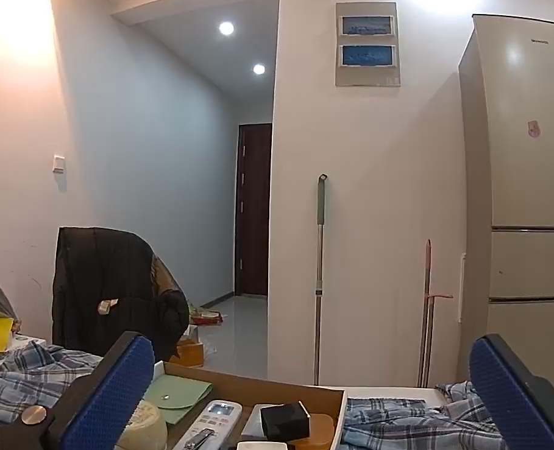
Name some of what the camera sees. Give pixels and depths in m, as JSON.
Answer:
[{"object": "white remote", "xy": [205, 430], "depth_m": 0.327}, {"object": "round yellow tin", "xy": [142, 428], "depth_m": 0.276}, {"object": "black block", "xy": [283, 419], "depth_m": 0.311}, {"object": "green pouch", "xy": [180, 393], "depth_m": 0.393}]

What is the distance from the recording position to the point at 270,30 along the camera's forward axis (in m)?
2.686

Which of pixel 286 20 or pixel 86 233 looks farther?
pixel 286 20

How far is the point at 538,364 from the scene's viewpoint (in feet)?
3.427

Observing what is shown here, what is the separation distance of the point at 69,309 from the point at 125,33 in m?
2.048

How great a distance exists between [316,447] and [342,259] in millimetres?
1447

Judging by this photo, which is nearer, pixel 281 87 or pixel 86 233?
pixel 86 233

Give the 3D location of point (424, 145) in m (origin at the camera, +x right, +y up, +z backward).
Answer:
(0.685, 0.377, -1.632)

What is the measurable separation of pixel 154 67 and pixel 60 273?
6.806 ft

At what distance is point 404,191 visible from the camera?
165.6 centimetres

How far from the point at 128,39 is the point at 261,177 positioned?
2.520m

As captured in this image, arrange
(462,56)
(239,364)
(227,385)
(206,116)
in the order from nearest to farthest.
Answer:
(227,385) < (462,56) < (239,364) < (206,116)

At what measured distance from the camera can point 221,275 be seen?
436.7cm

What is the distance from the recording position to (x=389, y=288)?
5.433 ft

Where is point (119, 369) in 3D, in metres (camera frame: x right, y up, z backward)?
(-0.043, -0.039, -0.090)

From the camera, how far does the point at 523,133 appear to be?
42.20 inches

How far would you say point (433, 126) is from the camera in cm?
162.1

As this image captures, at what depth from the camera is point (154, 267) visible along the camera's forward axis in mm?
1584
